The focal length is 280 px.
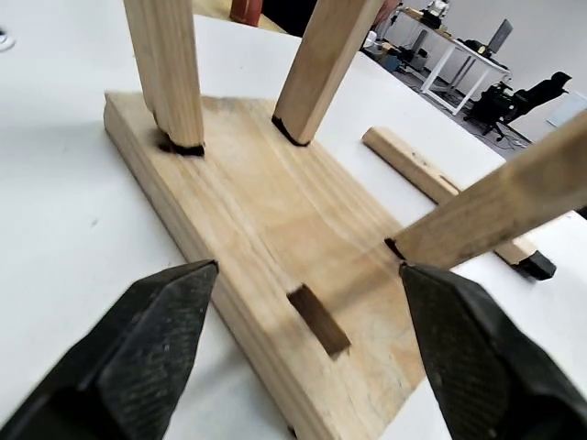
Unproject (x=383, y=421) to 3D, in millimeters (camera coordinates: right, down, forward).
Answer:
(32, 71, 109)

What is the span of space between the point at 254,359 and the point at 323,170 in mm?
149

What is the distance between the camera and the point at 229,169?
0.568 feet

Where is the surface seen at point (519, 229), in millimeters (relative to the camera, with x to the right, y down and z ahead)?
(110, -6, 141)

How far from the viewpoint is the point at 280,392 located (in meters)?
0.115

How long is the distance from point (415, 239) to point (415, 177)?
15.4 cm

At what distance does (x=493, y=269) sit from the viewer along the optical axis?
0.269 meters

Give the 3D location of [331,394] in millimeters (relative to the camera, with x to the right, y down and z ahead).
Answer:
(12, 60, 109)

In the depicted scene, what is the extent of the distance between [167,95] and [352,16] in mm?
119

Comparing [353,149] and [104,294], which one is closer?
[104,294]

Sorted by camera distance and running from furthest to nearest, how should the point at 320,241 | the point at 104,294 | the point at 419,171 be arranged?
the point at 419,171 > the point at 320,241 > the point at 104,294

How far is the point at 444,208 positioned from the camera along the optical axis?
16.8cm

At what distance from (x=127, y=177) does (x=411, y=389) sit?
0.621ft

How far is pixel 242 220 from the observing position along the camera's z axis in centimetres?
15.0

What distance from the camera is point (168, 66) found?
0.135 metres

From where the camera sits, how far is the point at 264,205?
0.165 meters

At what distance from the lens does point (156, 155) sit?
0.509 ft

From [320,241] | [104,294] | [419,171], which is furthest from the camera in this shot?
[419,171]

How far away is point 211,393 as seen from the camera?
11.2 centimetres

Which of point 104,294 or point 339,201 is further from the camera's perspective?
point 339,201

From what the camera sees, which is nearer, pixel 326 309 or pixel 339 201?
pixel 326 309

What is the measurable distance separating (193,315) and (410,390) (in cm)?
10.1

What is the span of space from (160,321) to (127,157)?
0.146 metres
